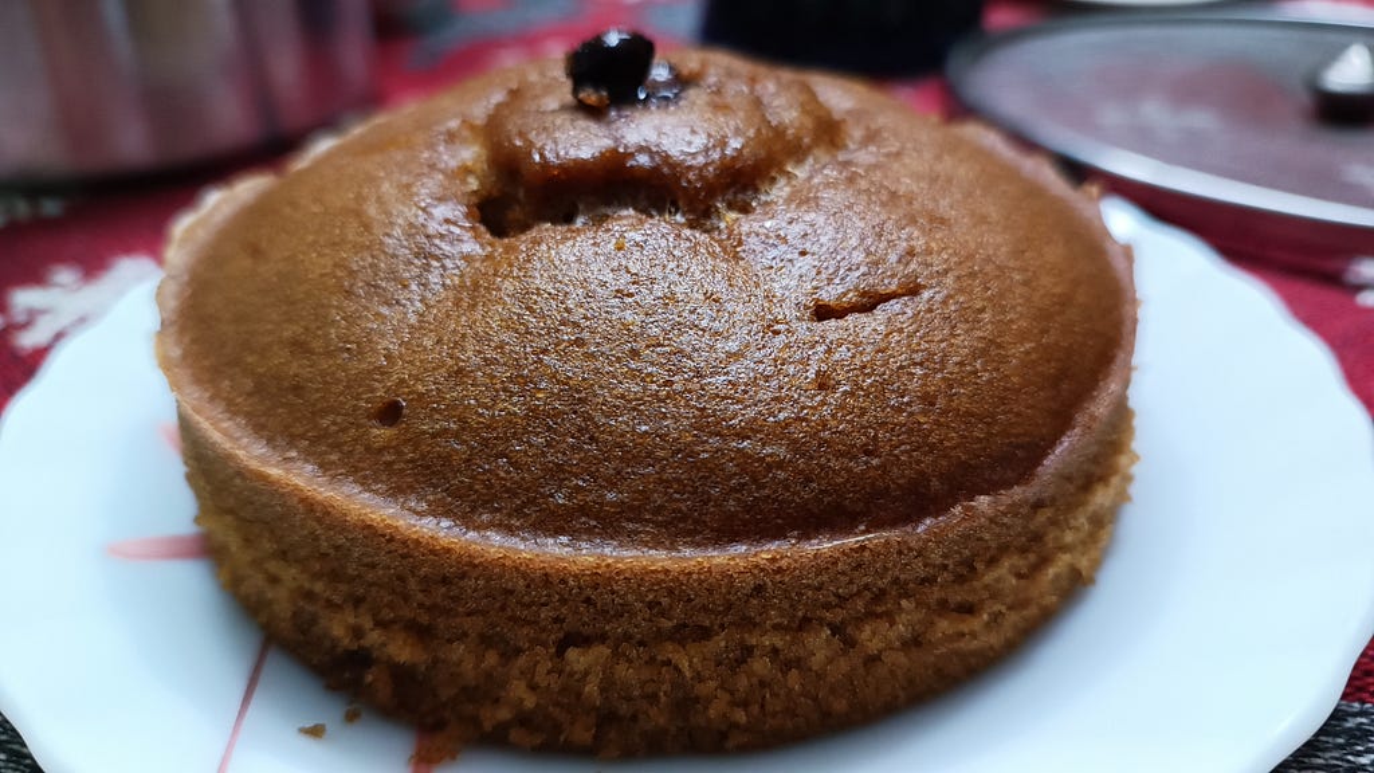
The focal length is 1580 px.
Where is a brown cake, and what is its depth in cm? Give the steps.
Position in the image: (652, 401)
Endpoints: (185, 408), (1121, 401)
Size in the image = sqrt((1121 - 185)**2 + (408 - 401)**2) = 936 px
Actual size ~ 17.0 cm
Depth = focal length * actual size / size in the image = 1580 * 17.0 / 936 = 28.7 cm
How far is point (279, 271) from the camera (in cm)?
31.0
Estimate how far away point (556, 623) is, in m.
0.27
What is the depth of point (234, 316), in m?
0.31
